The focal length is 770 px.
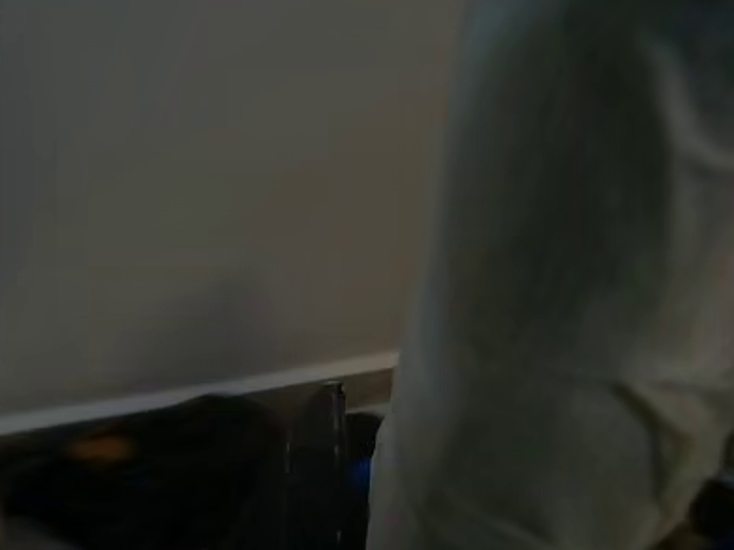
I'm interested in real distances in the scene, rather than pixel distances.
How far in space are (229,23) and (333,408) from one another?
1.162 feet

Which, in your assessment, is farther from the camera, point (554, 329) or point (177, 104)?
point (177, 104)

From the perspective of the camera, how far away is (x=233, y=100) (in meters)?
0.441

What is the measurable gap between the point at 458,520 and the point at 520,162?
27 millimetres

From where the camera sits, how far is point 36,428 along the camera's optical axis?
625 millimetres

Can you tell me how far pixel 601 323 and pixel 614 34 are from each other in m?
0.018

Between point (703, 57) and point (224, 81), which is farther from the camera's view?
point (224, 81)

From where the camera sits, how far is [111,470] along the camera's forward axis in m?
0.618

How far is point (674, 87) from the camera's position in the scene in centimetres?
4.5

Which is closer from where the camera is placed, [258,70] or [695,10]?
[695,10]

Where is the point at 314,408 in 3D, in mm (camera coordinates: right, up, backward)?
(-6, -15, -87)

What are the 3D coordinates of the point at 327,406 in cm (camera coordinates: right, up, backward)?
(-0.5, -1.5, -8.6)

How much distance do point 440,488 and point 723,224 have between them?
0.027m

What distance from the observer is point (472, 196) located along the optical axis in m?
0.052

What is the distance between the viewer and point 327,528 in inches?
2.68

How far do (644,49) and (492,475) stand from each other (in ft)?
0.100

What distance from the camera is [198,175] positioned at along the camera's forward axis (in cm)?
47.7

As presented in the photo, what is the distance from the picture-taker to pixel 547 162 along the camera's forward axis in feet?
0.160

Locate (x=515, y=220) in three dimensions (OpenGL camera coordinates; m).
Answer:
(0.010, 0.003, -0.051)

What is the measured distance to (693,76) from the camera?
0.045m
